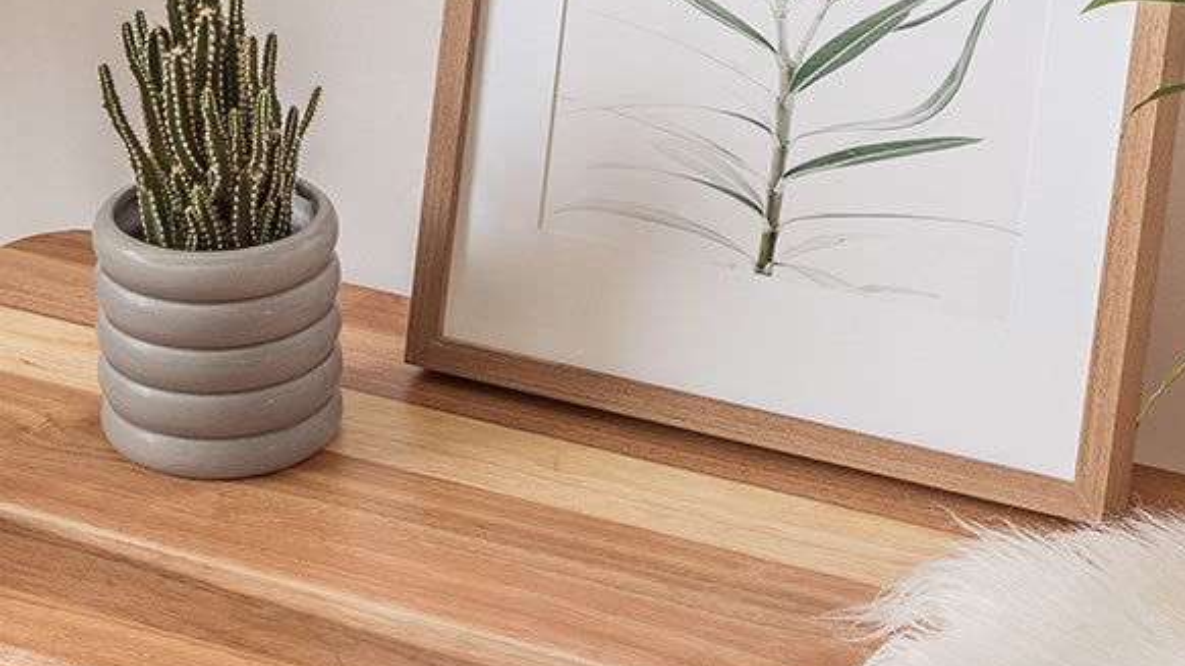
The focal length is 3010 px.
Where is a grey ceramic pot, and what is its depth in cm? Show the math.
Position in the image: (218, 345)
Edge pixels: (198, 475), (300, 184)
Span in the image = sqrt((300 - 198)**2 + (475 - 184)**2) = 308 px
Real span ~ 12.1 cm
Depth = focal length * real span / span in the image = 3010 * 12.1 / 308 = 118.2 cm
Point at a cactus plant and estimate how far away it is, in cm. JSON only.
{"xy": [206, 111], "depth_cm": 119.5}
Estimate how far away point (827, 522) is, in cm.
120.4
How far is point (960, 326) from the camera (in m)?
1.224
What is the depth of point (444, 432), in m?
1.246
